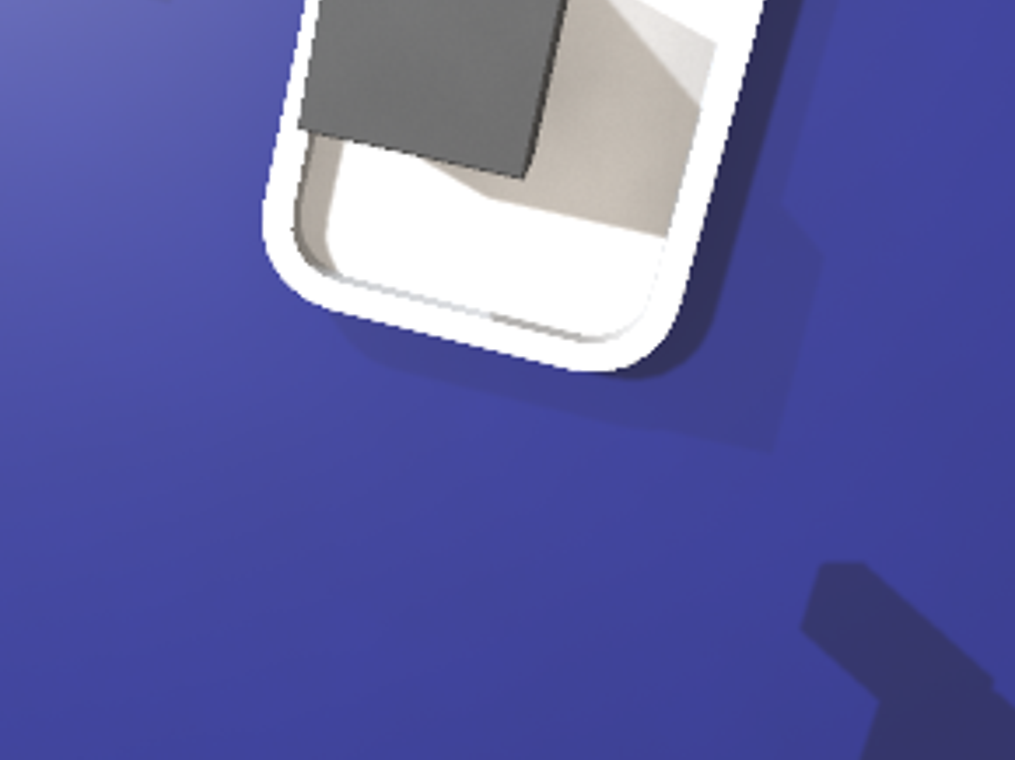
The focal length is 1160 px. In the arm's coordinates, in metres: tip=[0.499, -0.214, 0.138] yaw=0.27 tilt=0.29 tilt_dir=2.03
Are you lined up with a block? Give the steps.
Block: pixel (435, 36)
Where the gripper would land: (563, 267)
Error right in the picture ≈ -0.018 m
Error up in the picture ≈ 0.045 m
Picture right, in the arm's axes = (cos(yaw), sin(yaw)) = (cos(0.27), sin(0.27)) = (0.964, 0.267)
Picture up, in the arm's axes = (-sin(yaw), cos(yaw)) = (-0.267, 0.964)
Move = error right × picture right + error up × picture up = -0.018 × (0.964, 0.267) + 0.045 × (-0.267, 0.964) = (-0.029, 0.039) m
New position = tip + move = (0.499, -0.214) + (-0.029, 0.039) = (0.470, -0.175) m
Length of the move = √((-0.029)² + 0.039²) = 0.049 m
Lined up (within 0.02 m)? 0.049 ≥ 0.02, so no
